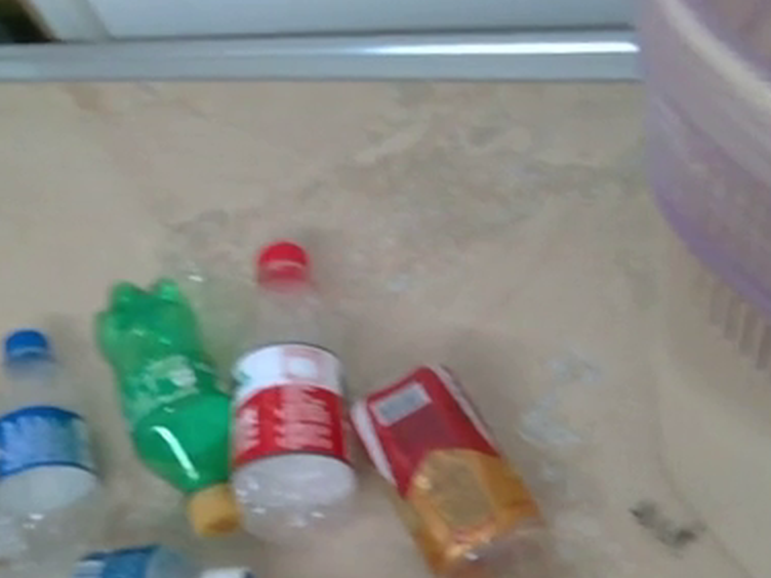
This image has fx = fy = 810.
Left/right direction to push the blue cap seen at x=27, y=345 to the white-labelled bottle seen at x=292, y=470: right.
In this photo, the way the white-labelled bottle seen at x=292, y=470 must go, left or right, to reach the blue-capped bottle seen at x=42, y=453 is left.
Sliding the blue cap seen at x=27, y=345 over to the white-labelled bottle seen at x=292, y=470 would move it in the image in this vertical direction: down.
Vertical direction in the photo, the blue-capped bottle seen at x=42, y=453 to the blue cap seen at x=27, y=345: up.
